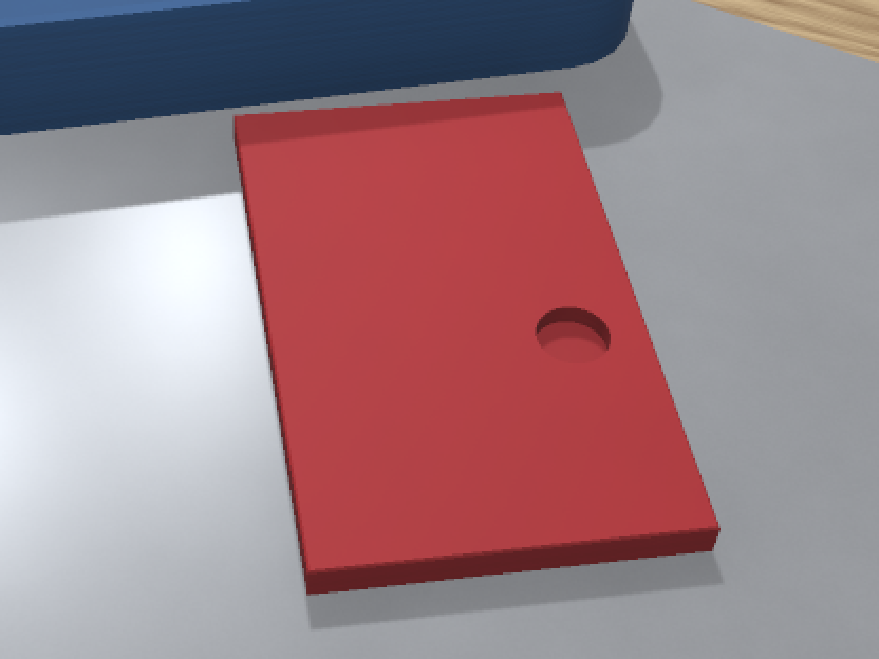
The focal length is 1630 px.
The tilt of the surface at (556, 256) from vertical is 90 degrees.
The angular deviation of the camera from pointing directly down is 42 degrees.
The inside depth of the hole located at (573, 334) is 0.005 meters.
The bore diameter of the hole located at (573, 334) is 0.018 meters.
